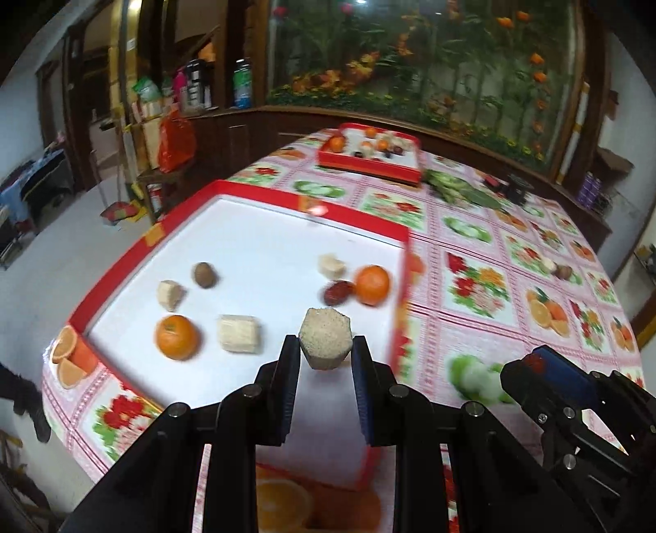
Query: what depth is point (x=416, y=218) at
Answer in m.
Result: About 0.345 meters.
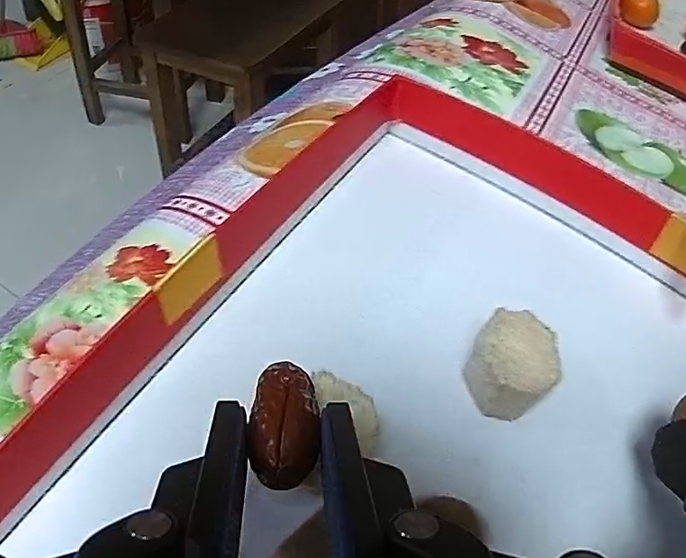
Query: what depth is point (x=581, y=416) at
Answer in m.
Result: About 0.162 meters.
